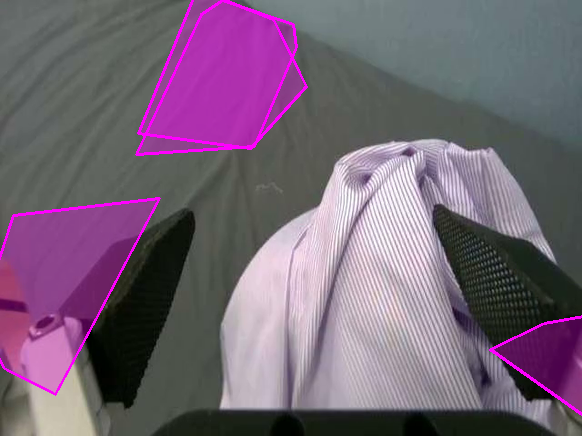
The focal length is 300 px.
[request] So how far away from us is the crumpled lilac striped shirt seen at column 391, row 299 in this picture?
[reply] 0.145 m
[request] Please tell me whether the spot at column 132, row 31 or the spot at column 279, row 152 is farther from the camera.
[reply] the spot at column 132, row 31
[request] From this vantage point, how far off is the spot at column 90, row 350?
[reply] 0.069 m
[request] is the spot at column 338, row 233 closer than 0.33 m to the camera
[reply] yes
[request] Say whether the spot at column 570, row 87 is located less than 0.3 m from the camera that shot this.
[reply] no
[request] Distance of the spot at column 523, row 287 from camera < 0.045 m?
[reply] no
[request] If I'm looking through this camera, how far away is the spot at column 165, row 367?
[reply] 0.301 m
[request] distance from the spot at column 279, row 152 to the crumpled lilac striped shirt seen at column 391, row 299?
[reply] 0.303 m
